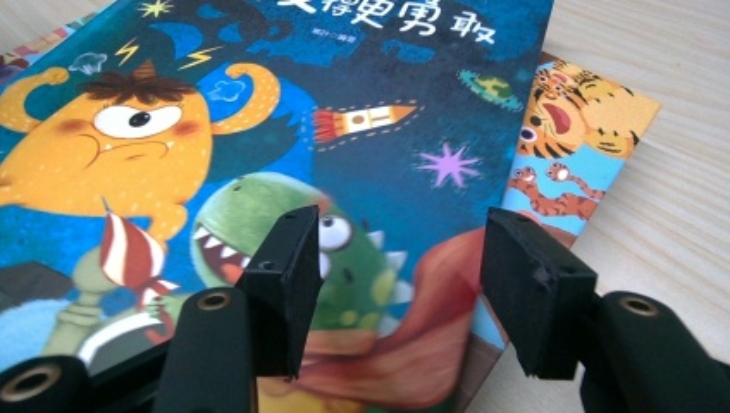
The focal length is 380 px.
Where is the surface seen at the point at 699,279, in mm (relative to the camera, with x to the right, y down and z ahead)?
(135, 30, 150)

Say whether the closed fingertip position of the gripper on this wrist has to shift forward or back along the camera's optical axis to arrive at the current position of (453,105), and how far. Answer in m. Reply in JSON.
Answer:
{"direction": "forward", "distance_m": 0.035}

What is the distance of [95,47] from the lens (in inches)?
7.01

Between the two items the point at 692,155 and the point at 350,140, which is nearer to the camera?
the point at 350,140

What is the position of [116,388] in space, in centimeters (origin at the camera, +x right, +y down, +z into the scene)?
(-3.8, 2.8, 5.6)

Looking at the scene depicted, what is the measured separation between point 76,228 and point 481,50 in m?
0.17

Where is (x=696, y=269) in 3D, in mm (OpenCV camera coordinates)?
(136, 26, 152)

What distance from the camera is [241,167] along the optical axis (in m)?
0.12

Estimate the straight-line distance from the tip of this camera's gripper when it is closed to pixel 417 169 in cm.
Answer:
2.4

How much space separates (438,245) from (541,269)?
0.04m

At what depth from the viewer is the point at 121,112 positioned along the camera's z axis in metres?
0.15

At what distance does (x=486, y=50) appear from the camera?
0.554 ft

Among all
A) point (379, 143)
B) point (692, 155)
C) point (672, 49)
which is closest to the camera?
point (379, 143)

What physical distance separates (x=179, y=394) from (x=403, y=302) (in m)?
0.08

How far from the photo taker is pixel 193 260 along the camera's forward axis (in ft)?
0.33

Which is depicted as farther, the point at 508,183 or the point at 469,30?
the point at 469,30

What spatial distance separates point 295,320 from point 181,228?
5.6cm

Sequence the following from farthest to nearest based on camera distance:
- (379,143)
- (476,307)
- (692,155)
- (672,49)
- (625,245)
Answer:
1. (672,49)
2. (692,155)
3. (625,245)
4. (379,143)
5. (476,307)

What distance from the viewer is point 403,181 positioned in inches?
4.75

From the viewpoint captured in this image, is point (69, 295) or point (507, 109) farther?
point (507, 109)

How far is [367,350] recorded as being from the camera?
10.7cm

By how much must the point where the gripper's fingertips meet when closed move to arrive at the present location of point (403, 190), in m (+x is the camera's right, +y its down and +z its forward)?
(0.004, -0.012, 0.006)

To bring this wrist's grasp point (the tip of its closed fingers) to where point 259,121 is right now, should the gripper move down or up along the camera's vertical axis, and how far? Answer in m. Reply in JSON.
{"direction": "up", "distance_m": 0.039}

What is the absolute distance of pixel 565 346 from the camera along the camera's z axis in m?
0.07

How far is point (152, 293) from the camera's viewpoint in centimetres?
9.8

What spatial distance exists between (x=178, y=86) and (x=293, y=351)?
139 millimetres

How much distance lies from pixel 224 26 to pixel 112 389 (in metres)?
0.18
